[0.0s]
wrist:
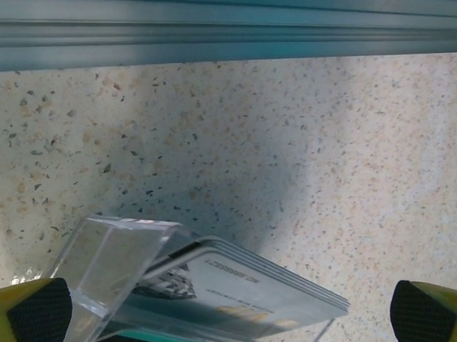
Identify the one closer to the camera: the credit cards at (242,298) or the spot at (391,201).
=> credit cards at (242,298)
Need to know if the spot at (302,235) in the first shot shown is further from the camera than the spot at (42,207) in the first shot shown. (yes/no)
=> Yes.
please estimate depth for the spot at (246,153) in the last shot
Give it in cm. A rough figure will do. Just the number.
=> 18
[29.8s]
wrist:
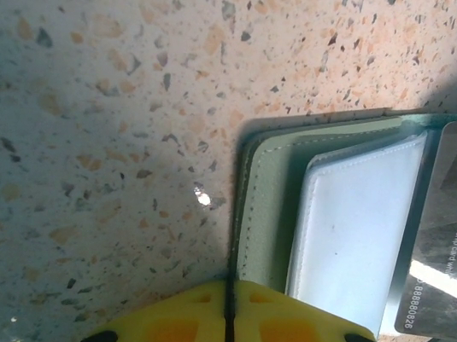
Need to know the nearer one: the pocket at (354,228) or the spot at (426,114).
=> pocket at (354,228)
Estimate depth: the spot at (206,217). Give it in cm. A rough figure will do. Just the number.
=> 8
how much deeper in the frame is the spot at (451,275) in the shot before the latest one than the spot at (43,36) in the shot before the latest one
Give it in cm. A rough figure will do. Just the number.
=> 26
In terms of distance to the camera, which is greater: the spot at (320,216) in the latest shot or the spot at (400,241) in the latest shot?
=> spot at (400,241) in the latest shot
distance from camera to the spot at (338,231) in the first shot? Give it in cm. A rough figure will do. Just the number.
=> 24
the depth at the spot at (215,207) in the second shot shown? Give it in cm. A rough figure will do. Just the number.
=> 8
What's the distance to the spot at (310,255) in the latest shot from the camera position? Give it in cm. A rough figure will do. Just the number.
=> 9
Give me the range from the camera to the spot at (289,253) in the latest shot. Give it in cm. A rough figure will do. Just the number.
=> 9
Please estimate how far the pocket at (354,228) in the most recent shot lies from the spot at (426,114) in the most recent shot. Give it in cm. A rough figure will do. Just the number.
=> 5
